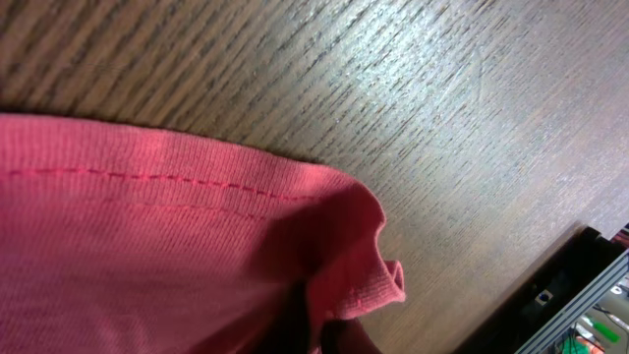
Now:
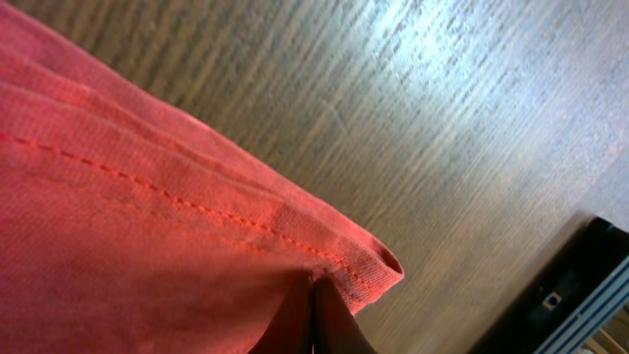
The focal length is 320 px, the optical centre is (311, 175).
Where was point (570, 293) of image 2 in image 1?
[560, 292]
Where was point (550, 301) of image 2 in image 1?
[542, 298]
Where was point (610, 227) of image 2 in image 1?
[598, 237]
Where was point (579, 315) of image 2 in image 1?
[564, 312]
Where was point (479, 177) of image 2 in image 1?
[536, 164]
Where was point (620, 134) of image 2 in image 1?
[627, 152]
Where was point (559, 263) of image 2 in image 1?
[552, 265]
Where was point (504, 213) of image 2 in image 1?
[537, 205]
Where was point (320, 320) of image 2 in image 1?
on the gripper
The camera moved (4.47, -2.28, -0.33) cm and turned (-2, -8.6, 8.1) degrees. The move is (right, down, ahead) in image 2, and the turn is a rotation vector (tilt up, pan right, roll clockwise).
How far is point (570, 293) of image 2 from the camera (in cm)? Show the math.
Match in image 1: (560, 292)
Lens distortion: small
Corrected for the turn = (560, 292) rotated by (2, 8.6, -8.1) degrees = (661, 251)
Parallax in x = 661 − 570 = 91 px
Pixels from centre = 661 − 311 = 350 px
Depth = (focal length × move right − pixels from centre × move ahead) / parallax = (320 × 4.47 − 350 × (-0.33)) / 91 = (1430.4 − (-115.5)) / 91 = 1545.9 / 91 = 17.0 cm
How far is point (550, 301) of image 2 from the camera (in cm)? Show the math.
Match in image 1: (542, 298)
Lens distortion: small
Corrected for the turn = (542, 298) rotated by (2, 8.6, -8.1) degrees = (638, 260)
Parallax in x = 638 − 550 = 88 px
Pixels from centre = 638 − 311 = 327 px
Depth = (focal length × move right − pixels from centre × move ahead) / parallax = (320 × 4.47 − 327 × (-0.33)) / 88 = (1430.4 − (-107.91)) / 88 = 1538.31 / 88 = 17.5 cm
